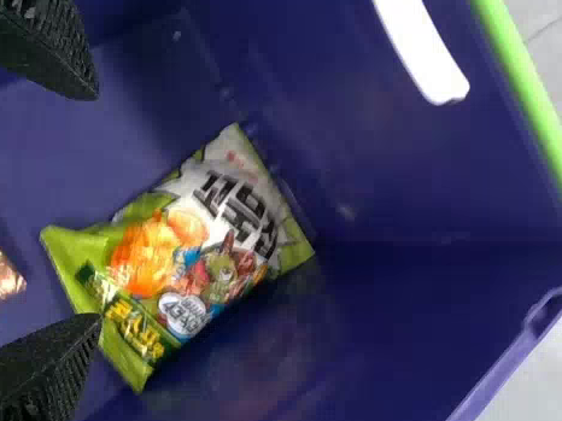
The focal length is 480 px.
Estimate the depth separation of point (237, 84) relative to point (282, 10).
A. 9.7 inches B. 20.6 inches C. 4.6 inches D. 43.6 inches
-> C
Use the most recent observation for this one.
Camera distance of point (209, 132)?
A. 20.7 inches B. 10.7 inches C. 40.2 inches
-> A
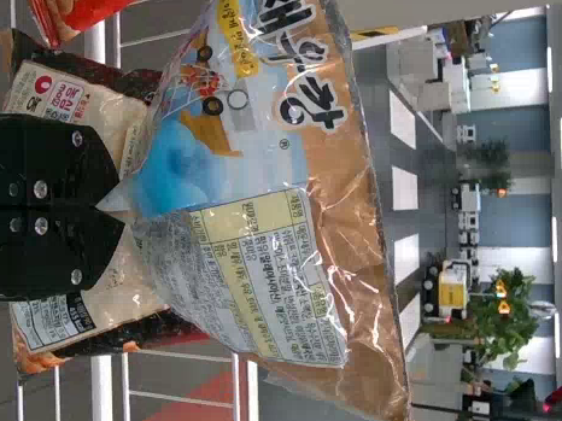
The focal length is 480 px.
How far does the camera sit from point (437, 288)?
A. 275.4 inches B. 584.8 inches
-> A
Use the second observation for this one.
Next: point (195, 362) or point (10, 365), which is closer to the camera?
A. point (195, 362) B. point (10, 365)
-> B
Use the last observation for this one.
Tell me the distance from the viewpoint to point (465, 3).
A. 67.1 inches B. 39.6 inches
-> A
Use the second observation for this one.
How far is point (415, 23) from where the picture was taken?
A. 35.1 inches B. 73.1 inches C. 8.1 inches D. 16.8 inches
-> B
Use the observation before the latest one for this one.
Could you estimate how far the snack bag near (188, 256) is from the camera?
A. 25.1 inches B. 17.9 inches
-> B
